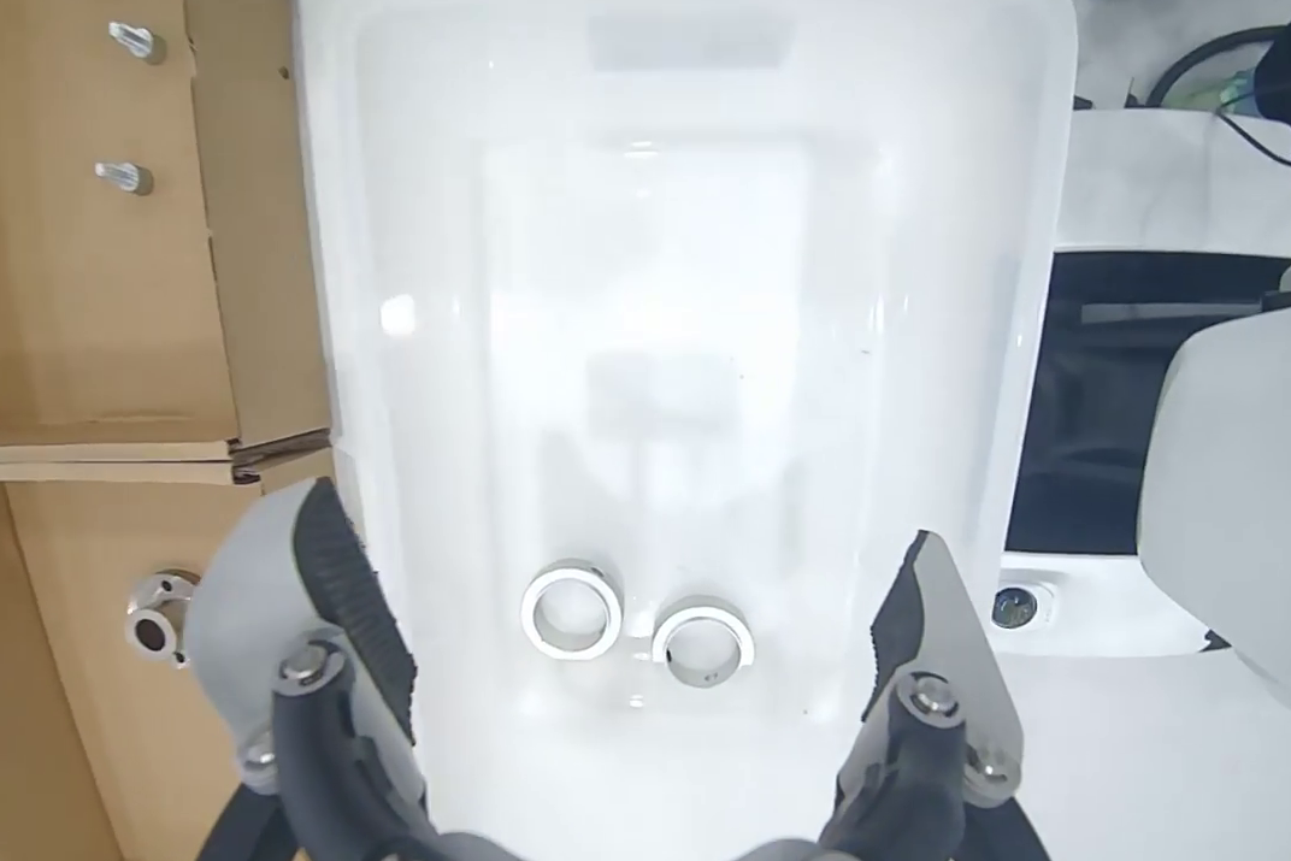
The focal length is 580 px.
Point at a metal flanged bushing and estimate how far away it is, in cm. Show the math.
Pixel: (571, 608)
Edge pixels: (520, 610), (622, 610)
Apparent size = 622 - 520 = 102 px
True size ≈ 4.9 cm
Distance = focal length · true size / apparent size = 580 · 4.9 / 102 = 27.9 cm
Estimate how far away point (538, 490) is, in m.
0.275
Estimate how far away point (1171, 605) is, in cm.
62.4
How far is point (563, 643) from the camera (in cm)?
28.7
